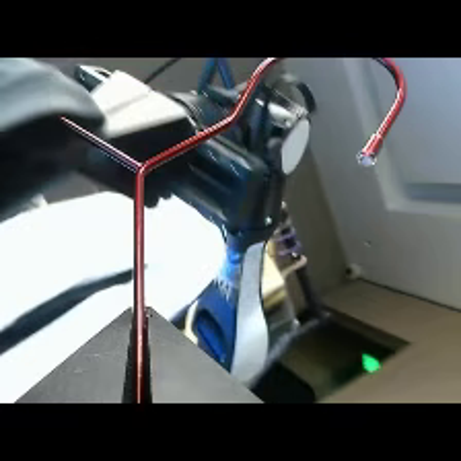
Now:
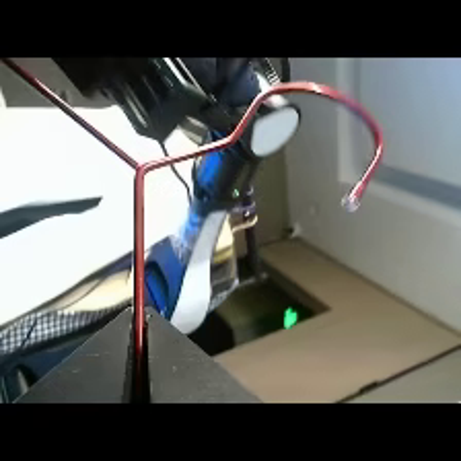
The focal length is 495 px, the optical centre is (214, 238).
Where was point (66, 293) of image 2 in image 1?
hidden
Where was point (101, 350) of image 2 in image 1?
on the gripper
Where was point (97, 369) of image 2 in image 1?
on the gripper
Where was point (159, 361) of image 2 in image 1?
on the gripper
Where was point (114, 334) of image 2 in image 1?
on the gripper
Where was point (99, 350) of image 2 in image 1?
on the gripper
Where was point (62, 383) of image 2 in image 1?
on the gripper
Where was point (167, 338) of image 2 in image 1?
on the gripper
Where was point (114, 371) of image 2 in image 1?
on the gripper
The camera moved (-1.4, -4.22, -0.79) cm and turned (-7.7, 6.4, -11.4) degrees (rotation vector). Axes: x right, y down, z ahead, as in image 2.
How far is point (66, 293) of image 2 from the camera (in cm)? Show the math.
Same point in image 1: hidden, so can't triangulate
Depth ≈ 74.2 cm
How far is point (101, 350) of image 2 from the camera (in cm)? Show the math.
Same point in image 1: it moves with the camera, so can't triangulate
Depth ≈ 12.4 cm
